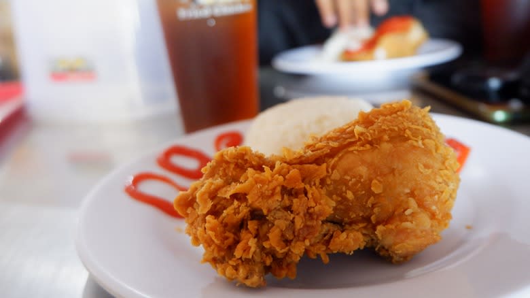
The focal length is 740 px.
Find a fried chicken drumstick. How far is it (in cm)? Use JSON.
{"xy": [325, 196], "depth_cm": 36.6}
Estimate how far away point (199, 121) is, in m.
0.625
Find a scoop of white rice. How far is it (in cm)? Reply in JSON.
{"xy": [300, 122], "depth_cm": 46.4}
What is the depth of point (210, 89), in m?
0.611
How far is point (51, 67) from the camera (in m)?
0.666
